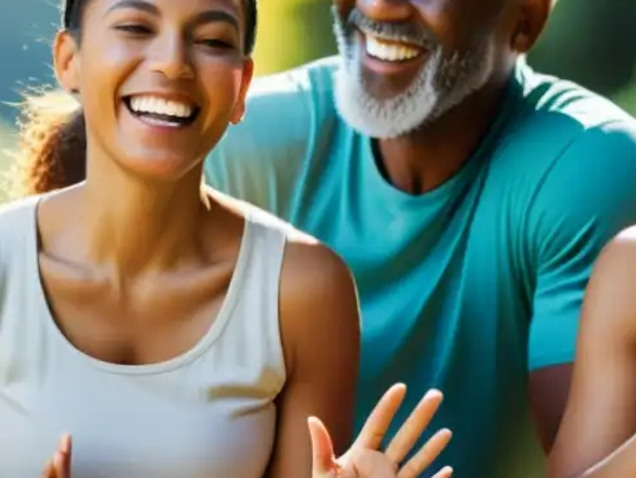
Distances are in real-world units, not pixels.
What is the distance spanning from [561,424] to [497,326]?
133 centimetres

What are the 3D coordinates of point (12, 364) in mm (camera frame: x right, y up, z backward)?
(-469, -192, -6184)

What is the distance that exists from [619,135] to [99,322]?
175 centimetres

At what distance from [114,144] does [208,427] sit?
1.49 ft

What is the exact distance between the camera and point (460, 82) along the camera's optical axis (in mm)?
7873

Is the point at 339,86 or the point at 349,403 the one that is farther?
the point at 339,86

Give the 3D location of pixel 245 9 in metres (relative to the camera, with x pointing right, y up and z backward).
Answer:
(-0.11, 0.36, -6.28)

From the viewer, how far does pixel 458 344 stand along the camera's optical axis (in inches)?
302

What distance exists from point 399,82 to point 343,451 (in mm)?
1630

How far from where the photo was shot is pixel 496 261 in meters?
7.68

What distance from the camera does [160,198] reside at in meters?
6.25

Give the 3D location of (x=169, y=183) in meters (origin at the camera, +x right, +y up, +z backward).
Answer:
(-0.23, 0.09, -6.24)

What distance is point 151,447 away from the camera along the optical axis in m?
6.12

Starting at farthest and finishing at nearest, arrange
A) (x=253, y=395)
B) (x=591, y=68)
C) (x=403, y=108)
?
(x=591, y=68)
(x=403, y=108)
(x=253, y=395)

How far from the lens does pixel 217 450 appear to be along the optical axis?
6.14m

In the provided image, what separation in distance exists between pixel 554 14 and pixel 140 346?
13.0 m

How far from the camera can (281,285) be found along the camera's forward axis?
20.5 ft

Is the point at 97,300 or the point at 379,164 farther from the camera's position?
the point at 379,164

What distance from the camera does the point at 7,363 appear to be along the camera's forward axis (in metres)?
6.18

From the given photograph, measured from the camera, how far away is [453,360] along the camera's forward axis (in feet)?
25.2

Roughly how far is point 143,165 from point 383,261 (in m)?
1.79

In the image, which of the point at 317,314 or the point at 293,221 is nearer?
the point at 317,314

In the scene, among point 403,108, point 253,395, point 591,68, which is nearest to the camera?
point 253,395
